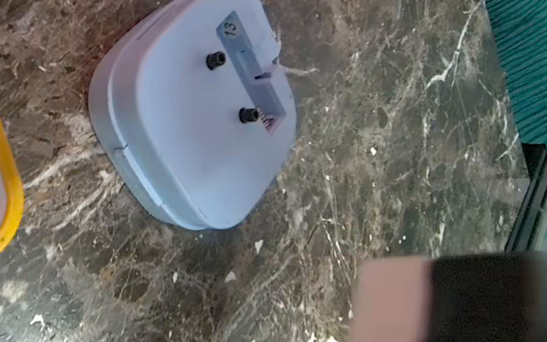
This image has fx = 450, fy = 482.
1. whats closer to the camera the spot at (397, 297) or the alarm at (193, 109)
The spot at (397, 297).
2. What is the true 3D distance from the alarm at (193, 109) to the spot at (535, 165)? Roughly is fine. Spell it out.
Sixty-seven centimetres.
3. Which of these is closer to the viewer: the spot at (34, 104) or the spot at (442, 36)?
The spot at (34, 104).
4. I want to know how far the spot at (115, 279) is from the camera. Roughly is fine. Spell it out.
Twenty centimetres.
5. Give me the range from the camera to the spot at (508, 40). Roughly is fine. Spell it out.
Seventy-one centimetres.
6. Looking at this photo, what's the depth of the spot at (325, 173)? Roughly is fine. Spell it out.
Thirty-four centimetres.
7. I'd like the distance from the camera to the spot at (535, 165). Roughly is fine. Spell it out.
Seventy-five centimetres.
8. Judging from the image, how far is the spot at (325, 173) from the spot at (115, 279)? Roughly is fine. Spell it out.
Eighteen centimetres.
